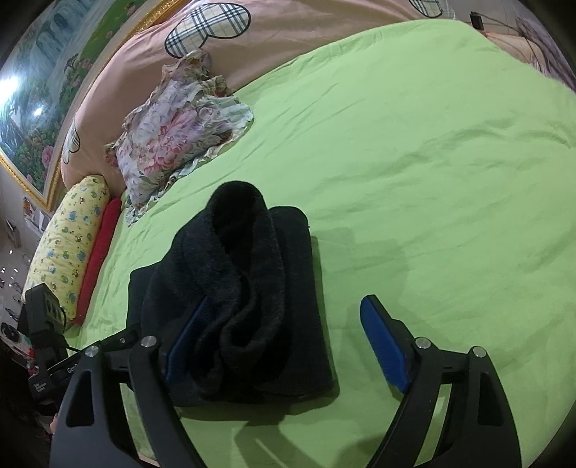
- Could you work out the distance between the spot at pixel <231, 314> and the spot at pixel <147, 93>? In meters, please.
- Approximately 0.587 m.
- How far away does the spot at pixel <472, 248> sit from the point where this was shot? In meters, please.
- Approximately 0.099 m.
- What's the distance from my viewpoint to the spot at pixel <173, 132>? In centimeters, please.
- Approximately 40.1 cm.
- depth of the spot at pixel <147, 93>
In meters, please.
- Approximately 0.386 m.
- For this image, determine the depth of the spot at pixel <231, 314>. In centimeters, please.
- Approximately 10.0 cm.
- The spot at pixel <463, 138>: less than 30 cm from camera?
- Yes.
